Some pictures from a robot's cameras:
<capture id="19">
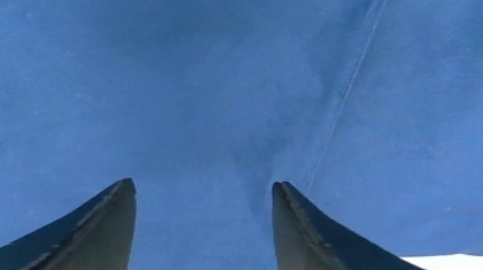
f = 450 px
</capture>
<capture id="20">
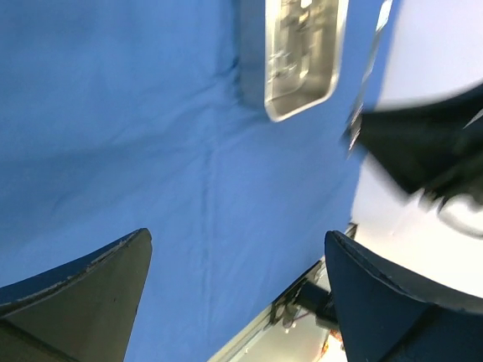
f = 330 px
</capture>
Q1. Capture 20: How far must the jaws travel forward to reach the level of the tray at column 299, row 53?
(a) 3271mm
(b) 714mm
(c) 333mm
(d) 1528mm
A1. c

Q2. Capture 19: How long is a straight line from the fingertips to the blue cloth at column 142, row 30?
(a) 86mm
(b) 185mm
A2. a

